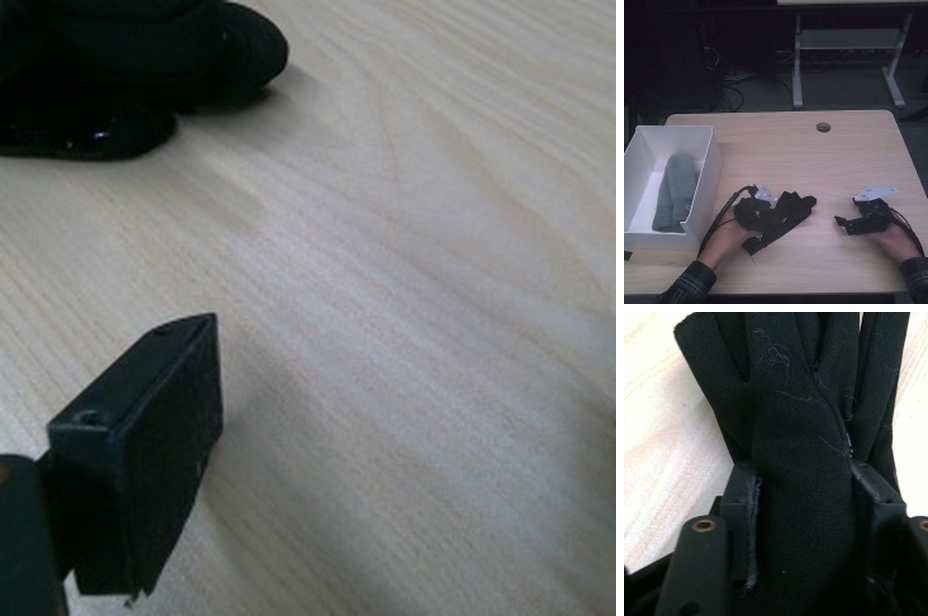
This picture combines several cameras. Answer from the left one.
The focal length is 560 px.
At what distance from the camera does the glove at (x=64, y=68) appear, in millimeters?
Approximately 141 mm.
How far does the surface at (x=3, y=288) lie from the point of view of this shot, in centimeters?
Depth: 12.8 cm.
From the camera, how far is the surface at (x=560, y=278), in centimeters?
11.7 cm from the camera.
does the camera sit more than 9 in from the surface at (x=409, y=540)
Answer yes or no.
No.
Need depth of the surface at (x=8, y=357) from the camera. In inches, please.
It's roughly 4.7 in from the lens.
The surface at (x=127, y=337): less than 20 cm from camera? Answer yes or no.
Yes.
